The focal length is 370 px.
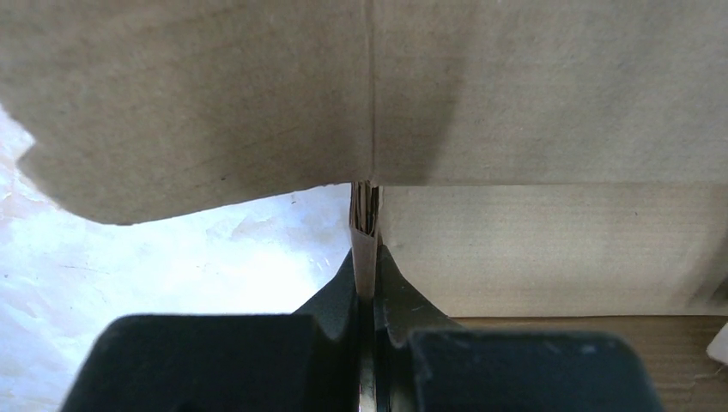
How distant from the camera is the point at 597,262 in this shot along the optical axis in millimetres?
152

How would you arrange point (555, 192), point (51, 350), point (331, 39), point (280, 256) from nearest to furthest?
point (331, 39) < point (555, 192) < point (280, 256) < point (51, 350)

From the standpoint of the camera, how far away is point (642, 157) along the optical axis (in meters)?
0.089

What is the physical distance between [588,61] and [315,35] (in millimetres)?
58

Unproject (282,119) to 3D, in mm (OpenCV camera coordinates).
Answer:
(-19, -19, 82)

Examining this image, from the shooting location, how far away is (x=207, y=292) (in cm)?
17.0

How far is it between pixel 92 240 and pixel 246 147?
116 mm

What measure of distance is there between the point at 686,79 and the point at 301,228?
124 mm

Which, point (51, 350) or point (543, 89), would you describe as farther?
point (51, 350)

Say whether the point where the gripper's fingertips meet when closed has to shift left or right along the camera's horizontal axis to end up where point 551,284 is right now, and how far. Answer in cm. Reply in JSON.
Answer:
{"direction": "right", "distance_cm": 7.8}

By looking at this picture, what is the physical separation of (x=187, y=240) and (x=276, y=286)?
42 mm

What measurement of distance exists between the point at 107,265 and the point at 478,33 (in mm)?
173

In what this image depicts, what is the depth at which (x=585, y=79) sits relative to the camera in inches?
3.18

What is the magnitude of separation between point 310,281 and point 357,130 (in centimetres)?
9.8

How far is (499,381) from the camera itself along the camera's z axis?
1.20 inches

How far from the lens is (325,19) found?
0.244 feet

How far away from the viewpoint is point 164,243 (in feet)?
0.504

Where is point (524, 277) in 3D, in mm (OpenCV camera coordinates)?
(66, 31, 158)

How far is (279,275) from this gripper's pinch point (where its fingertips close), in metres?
0.044

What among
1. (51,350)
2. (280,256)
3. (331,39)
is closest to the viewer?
(331,39)

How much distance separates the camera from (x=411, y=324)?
7.6 centimetres

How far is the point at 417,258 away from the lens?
15.5cm

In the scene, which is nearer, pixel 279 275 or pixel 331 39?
pixel 331 39

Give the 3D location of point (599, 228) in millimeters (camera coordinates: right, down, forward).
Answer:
(89, 9, 143)

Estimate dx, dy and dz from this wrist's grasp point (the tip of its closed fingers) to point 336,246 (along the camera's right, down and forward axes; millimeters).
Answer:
(-14, -2, 5)

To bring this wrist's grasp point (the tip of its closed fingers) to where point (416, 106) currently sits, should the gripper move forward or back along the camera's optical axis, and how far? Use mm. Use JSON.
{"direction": "back", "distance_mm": 65}
